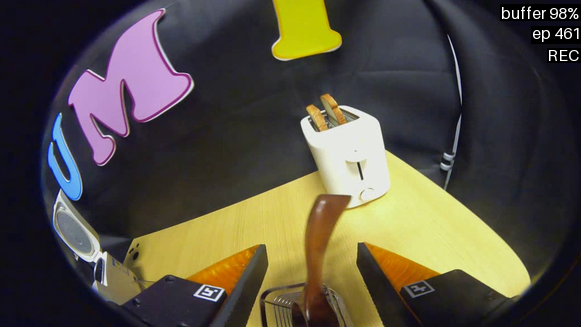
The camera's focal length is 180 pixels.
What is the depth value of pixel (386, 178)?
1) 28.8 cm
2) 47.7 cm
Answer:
1) 28.8 cm
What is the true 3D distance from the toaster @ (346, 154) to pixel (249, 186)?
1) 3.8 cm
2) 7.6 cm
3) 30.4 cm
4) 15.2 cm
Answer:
3) 30.4 cm
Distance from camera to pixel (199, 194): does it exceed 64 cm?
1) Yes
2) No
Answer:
2) No
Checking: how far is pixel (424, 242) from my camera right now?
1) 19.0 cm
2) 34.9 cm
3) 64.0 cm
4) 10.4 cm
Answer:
1) 19.0 cm
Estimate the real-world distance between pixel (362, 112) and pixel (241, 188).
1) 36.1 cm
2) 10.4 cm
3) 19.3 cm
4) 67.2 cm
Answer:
1) 36.1 cm
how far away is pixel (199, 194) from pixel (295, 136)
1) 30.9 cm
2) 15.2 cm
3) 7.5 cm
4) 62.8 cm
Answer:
1) 30.9 cm
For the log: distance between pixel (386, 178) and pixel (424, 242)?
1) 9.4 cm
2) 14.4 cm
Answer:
2) 14.4 cm
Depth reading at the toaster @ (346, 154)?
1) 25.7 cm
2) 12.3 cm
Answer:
1) 25.7 cm
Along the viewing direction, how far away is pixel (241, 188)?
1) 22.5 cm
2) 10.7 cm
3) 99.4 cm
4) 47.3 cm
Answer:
4) 47.3 cm
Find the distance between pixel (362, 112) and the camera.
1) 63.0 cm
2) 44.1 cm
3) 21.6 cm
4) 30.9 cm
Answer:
4) 30.9 cm
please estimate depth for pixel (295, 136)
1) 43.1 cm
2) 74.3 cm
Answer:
1) 43.1 cm
